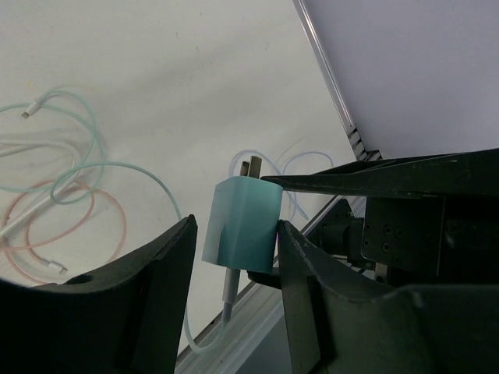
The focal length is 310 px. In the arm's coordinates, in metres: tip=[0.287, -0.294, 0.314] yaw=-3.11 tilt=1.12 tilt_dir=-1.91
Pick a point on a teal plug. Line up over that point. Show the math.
Teal plug: pixel (241, 227)
Where the gripper would land: (236, 225)
Gap right in the image: about -0.005 m
Gap up in the image: about -0.001 m
Image right, in the arm's axes = (cos(yaw), sin(yaw)) = (cos(-3.11), sin(-3.11)) = (-1.000, -0.032)
Image up, in the arm's axes = (-sin(yaw), cos(yaw)) = (0.032, -1.000)
Move = gap right * image right + gap up * image up = -0.005 * (-1.000, -0.032) + (-0.001) * (0.032, -1.000) = (0.005, 0.001) m
New position = tip + move = (0.287, -0.294) + (0.005, 0.001) = (0.292, -0.293) m
Length of the move = sqrt(0.005^2 + 0.001^2) = 0.005 m
Lined up before moving (within 0.02 m)? 0.005 < 0.02, so yes
